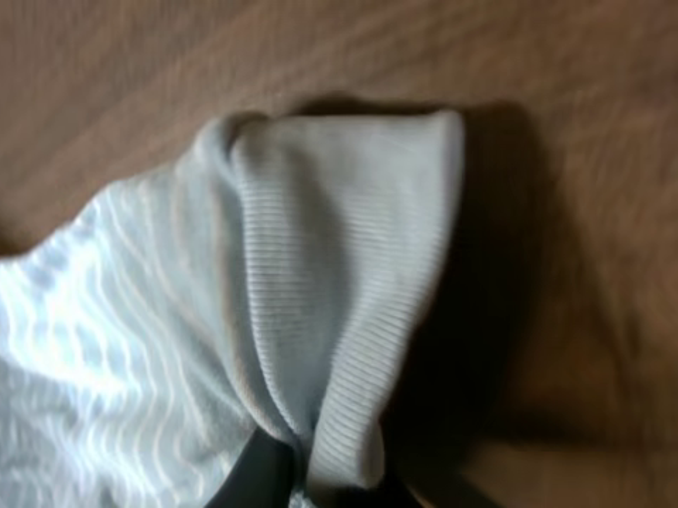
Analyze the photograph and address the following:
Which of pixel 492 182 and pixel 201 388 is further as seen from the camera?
pixel 201 388

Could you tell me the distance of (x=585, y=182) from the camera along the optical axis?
6.4 cm

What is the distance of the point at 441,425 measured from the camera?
0.09 meters

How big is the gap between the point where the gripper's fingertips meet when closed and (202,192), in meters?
0.06

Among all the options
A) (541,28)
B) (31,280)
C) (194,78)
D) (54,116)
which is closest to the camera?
(541,28)

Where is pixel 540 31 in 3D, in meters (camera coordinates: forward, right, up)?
(0.063, 0.027, 0.030)

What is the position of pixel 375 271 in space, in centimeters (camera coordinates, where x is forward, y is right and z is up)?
(7.9, 0.6, -0.3)

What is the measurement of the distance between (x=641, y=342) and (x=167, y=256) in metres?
0.10

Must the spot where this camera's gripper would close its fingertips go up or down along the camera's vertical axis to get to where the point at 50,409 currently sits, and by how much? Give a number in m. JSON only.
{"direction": "down", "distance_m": 0.029}

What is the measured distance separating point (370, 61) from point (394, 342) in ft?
0.15

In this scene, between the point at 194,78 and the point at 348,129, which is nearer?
the point at 348,129

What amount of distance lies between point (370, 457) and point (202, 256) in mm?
61

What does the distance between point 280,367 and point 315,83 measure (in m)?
0.05

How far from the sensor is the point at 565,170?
6.5cm

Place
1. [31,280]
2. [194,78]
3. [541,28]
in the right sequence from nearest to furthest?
[541,28] < [194,78] < [31,280]

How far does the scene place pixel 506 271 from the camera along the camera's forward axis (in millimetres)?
73

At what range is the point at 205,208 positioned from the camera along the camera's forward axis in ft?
0.34

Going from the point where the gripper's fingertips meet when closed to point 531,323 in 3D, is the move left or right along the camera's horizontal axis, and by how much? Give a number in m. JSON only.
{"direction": "right", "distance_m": 0.034}

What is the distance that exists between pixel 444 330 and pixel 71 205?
12.6cm

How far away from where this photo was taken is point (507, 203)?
70 millimetres

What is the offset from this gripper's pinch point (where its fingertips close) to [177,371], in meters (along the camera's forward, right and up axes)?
(0.027, -0.040, 0.003)

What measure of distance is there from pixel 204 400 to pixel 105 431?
0.06 meters

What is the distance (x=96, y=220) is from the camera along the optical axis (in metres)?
0.13

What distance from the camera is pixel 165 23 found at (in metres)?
0.10

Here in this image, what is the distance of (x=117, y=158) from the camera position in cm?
12.4

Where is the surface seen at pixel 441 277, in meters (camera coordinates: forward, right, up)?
(0.079, 0.017, -0.004)

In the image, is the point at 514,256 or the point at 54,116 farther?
the point at 54,116
